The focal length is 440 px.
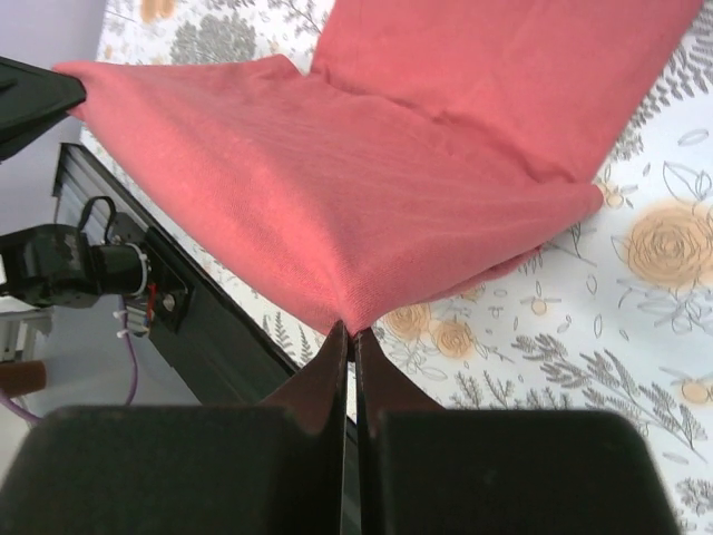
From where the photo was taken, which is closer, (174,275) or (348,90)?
(348,90)

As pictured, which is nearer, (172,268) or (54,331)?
(172,268)

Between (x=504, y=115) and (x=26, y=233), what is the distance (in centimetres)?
46.6

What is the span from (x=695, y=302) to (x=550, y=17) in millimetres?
181

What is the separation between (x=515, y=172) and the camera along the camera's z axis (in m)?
0.27

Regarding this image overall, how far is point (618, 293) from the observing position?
248 mm

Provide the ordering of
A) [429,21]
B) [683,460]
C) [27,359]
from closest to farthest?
[683,460]
[429,21]
[27,359]

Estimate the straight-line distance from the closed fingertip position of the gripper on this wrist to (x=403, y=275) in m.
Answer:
0.03

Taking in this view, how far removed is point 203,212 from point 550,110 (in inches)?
8.20

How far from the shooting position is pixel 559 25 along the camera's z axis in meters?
0.25

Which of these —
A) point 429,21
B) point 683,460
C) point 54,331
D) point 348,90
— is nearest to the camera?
point 683,460

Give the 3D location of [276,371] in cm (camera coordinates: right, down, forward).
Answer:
(-7.7, 9.6, 42.3)

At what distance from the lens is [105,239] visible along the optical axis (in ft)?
1.98

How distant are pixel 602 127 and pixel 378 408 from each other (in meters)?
0.24

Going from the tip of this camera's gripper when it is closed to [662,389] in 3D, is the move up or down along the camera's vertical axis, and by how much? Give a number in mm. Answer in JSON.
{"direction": "down", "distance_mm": 45}

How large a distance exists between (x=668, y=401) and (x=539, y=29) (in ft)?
0.74

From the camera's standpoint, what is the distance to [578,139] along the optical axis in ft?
0.83

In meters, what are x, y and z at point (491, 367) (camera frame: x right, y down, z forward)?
(0.091, 0.064, 0.295)

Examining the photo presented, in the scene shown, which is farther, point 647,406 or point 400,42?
point 400,42

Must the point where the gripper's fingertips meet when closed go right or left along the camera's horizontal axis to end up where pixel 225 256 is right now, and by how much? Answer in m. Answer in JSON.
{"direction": "left", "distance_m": 0.054}

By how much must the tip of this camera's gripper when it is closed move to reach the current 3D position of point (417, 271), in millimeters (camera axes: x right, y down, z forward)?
(24, -20, 16)

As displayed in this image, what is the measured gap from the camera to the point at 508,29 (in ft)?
0.90

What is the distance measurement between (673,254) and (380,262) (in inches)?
6.97

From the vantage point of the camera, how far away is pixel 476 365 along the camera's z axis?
0.988ft

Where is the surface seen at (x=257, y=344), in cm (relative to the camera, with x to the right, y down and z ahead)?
(-9.9, 7.2, 43.7)

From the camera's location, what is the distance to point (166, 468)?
31mm

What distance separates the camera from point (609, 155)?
248mm
